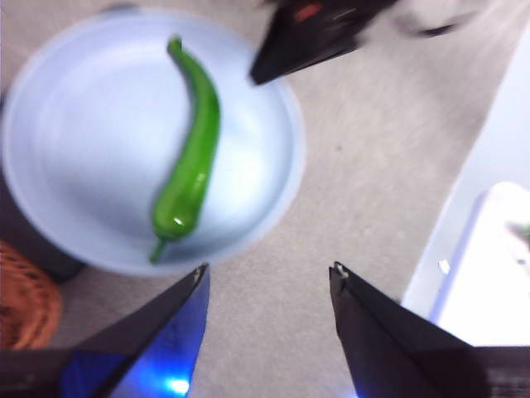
Query: What movement along the gripper's own three axes takes its tips to the pepper located at (192, 157)?
a) right 54 millimeters, up 8 millimeters, forward 139 millimeters
b) left 54 millimeters, up 8 millimeters, forward 139 millimeters
Result: b
Query: What distance separates the plate located at (75, 182) from the camera?
a) 428 millimeters
b) 263 millimeters
c) 698 millimeters
Result: b
Query: Which way is the plate located at (75, 182) from the fingertips, left or right, and how far?
a) left 136 millimeters
b) right 136 millimeters
Result: a
